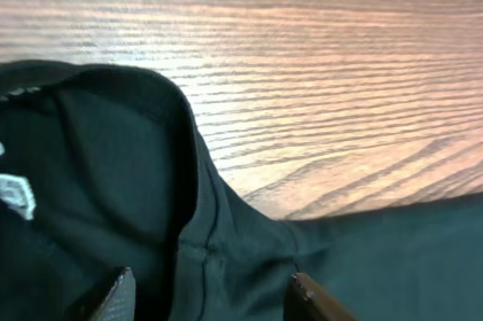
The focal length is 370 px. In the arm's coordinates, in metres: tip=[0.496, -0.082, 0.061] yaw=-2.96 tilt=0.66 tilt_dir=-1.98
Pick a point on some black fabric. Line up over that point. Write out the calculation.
Black fabric: at (449, 271)
Where the gripper would land: (143, 244)
Error right in the picture: about 0.197 m
Error up in the picture: about -0.027 m
Picture right, in the arm's axes = (cos(yaw), sin(yaw)) = (cos(-2.96), sin(-2.96)) = (-0.984, -0.181)
Picture up, in the arm's axes = (-sin(yaw), cos(yaw)) = (0.181, -0.984)
Move = error right * picture right + error up * picture up = 0.197 * (-0.984, -0.181) + (-0.027) * (0.181, -0.984) = (-0.199, -0.009) m
Goal = tip + move = (0.496, -0.082) + (-0.199, -0.009) = (0.297, -0.091) m
Distance to move = sqrt((-0.199)^2 + (-0.009)^2) = 0.199 m
Lined up before the move (within 0.02 m)? 0.199 >= 0.02, so no
